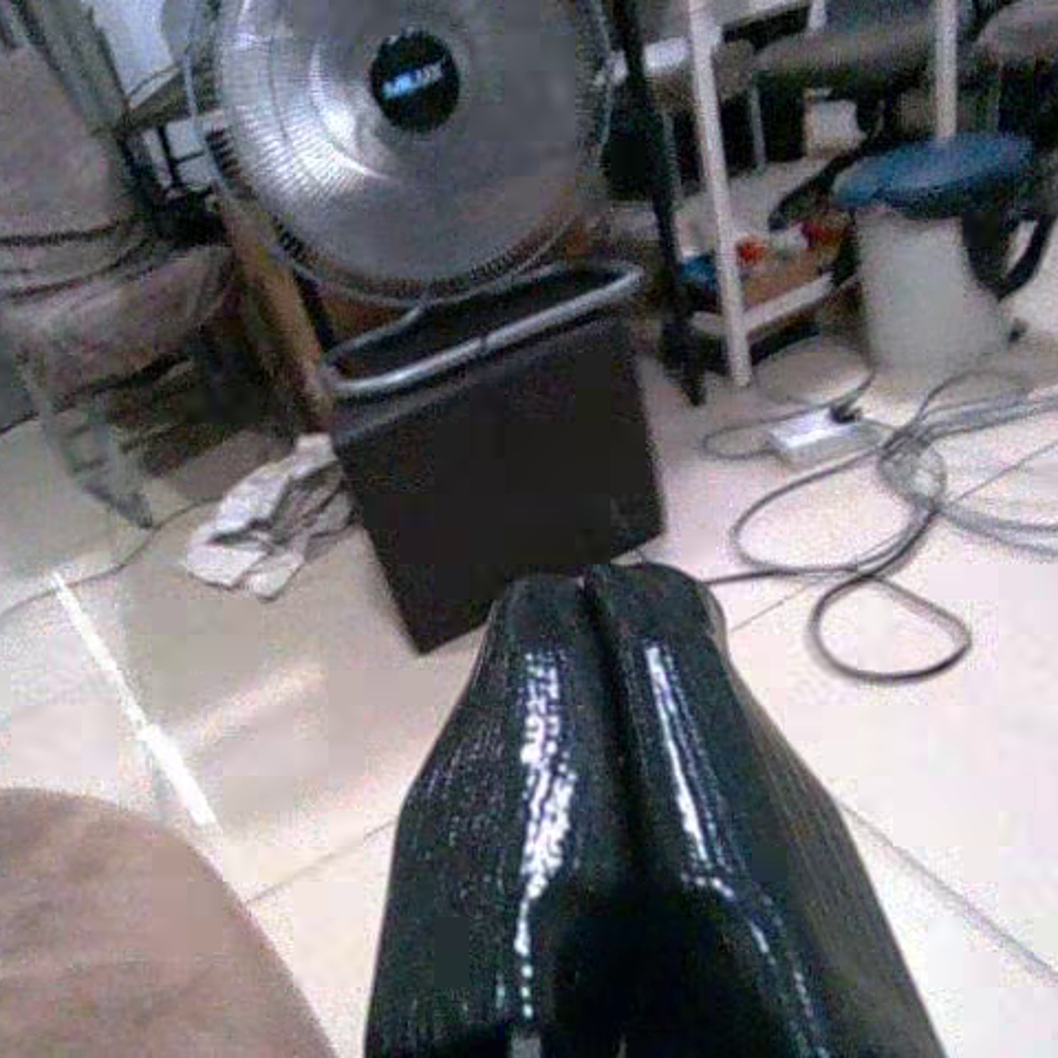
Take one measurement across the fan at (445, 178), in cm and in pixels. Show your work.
Real span ≈ 40.1 cm
Opposite edges: (237, 204), (598, 160)
Span in pixels = √((598 − 237)² + (204 − 160)²) = 364 px
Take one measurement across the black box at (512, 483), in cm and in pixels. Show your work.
Real span ≈ 35.5 cm
Opposite edges: (369, 533), (649, 436)
Span in pixels = √((649 − 369)² + (533 − 436)²) = 296 px
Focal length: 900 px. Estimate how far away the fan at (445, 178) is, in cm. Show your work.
Depth = focal length × real span / span in pixels = 900 × 40.1 / 364 = 99.1 cm
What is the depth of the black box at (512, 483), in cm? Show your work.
Depth = focal length × real span / span in pixels = 900 × 35.5 / 296 = 107.9 cm
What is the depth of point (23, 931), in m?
0.403
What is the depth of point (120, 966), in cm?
38.2
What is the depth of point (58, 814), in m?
0.471
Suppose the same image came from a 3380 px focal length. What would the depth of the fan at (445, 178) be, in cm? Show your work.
Depth = focal length × real span / span in pixels = 3380 × 40.1 / 364 = 372.4 cm
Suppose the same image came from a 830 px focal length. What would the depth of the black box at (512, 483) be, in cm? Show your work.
Depth = focal length × real span / span in pixels = 830 × 35.5 / 296 = 99.5 cm
